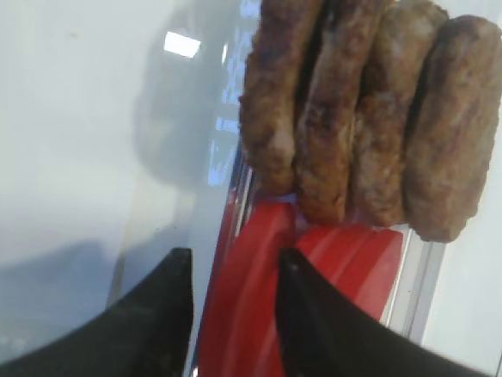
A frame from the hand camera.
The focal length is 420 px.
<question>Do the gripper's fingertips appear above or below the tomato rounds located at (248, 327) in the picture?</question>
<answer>The gripper's fingertips appear above the tomato rounds located at (248, 327) in the picture.</answer>
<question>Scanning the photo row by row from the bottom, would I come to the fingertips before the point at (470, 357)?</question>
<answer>No.</answer>
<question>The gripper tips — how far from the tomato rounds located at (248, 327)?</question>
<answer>My estimate: 1.5cm.</answer>
